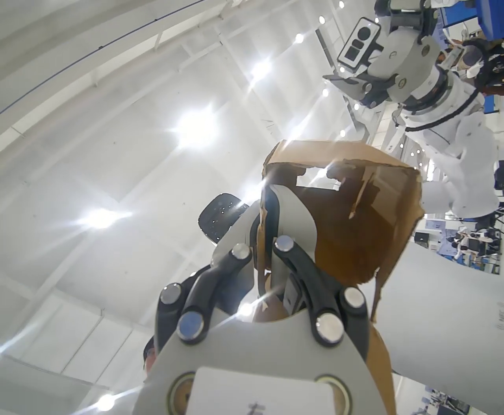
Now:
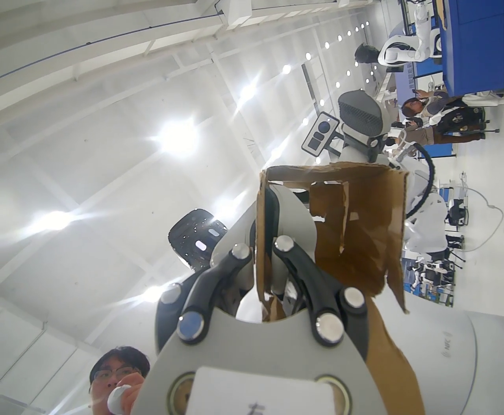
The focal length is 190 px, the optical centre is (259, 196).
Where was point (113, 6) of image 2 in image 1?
[118, 5]
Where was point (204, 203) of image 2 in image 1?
[230, 188]
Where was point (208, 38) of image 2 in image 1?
[214, 20]
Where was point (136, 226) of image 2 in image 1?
[170, 218]
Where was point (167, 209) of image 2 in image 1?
[195, 199]
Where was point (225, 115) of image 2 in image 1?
[241, 98]
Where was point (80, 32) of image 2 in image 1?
[91, 38]
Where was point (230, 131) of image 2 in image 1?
[248, 113]
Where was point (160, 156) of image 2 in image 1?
[184, 148]
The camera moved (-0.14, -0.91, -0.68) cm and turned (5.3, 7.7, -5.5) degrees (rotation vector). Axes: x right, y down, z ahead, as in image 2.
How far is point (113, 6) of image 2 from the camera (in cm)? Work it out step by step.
Same point in image 1: (118, 5)
Lens distortion: too large to triangulate
Estimated depth ≈ 255.5 cm
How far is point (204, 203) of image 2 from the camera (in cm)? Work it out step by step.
Same point in image 1: (230, 188)
Lens distortion: small
Corrected for the turn = (230, 188) rotated by (-5.3, -7.7, 5.5) degrees = (203, 202)
Disparity in x = 203 − 204 = -1 px, too small to triangulate
Estimated depth ≈ 429.8 cm
